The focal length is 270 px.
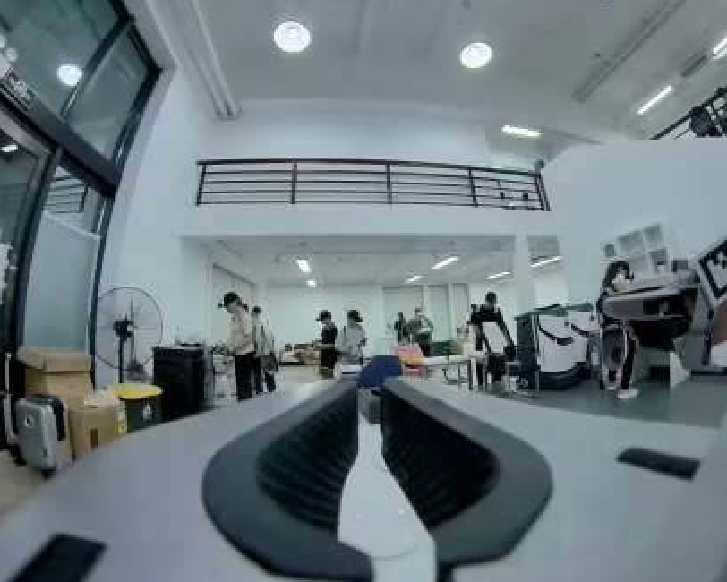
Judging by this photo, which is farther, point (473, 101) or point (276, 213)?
point (473, 101)

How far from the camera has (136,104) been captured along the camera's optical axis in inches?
91.95

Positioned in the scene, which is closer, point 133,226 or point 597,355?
point 133,226

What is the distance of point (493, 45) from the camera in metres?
3.596

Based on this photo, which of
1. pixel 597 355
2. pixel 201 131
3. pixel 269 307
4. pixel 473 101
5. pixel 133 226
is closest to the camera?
pixel 133 226

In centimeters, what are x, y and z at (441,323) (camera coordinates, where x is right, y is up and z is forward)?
(217.6, -93.4, 747.2)

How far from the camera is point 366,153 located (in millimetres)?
4109

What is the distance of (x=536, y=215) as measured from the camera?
14.004 ft

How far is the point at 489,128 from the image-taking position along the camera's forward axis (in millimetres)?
4835

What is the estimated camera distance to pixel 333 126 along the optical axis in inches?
161.56

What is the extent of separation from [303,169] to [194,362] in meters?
3.121

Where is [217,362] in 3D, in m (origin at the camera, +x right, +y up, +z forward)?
(-2.018, -1.043, 3.526)

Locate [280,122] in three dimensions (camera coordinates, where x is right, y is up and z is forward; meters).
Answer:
(-1.463, 2.870, 3.988)

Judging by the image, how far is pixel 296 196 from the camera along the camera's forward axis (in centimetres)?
388.7

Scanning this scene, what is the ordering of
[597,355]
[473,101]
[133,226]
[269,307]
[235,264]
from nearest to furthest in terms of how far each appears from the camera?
[133,226]
[597,355]
[473,101]
[235,264]
[269,307]

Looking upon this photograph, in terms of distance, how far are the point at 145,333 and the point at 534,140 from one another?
8864 mm

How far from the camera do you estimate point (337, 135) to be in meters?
4.086

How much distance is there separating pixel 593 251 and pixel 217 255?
254.95 inches

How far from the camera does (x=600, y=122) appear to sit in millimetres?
4890

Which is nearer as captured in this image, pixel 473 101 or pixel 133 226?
pixel 133 226

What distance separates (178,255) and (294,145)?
2495 millimetres

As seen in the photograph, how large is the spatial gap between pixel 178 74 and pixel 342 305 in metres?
6.462

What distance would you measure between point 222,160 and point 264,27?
2266 mm
